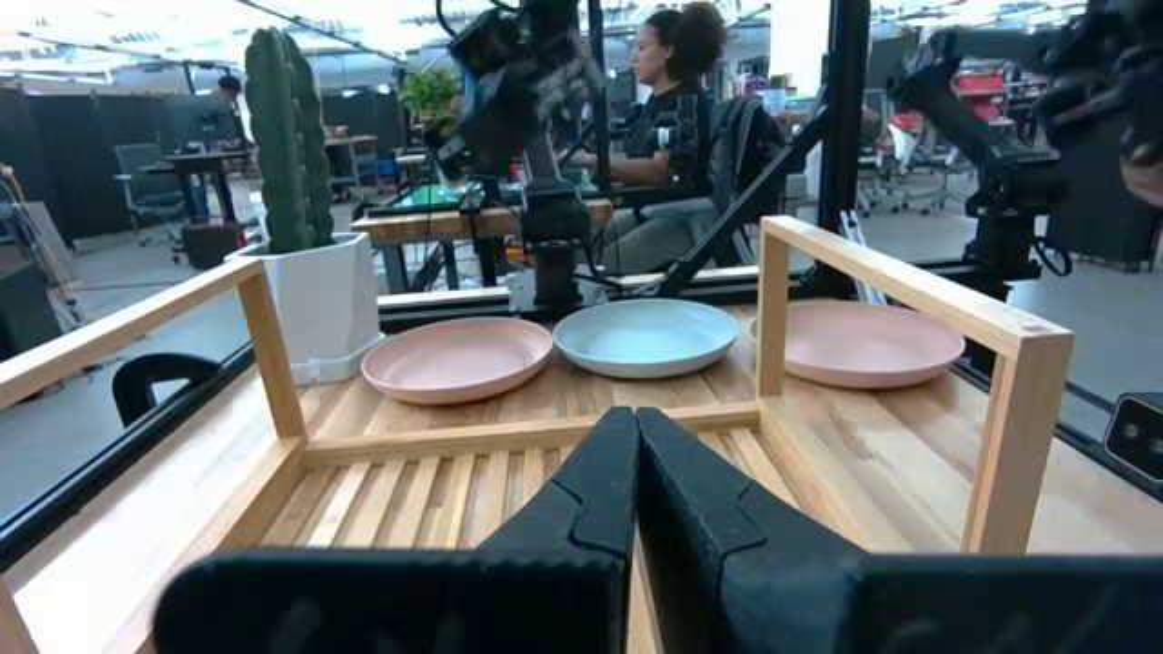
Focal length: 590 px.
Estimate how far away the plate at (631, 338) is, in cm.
62.9
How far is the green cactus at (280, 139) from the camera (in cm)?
55.4
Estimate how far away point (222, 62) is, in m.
4.140
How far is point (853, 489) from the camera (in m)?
0.367
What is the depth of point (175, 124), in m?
4.302
